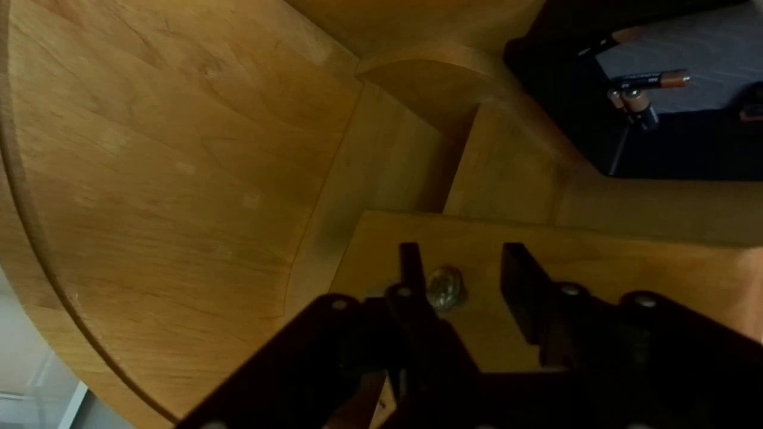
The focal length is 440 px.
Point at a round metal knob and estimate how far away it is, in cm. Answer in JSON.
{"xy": [444, 288], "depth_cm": 19.2}
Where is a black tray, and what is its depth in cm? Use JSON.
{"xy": [673, 145], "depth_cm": 31.6}
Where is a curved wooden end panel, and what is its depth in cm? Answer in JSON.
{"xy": [178, 179], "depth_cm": 32.7}
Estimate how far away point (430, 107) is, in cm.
41.9
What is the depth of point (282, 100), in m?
0.371
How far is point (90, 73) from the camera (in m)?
0.291
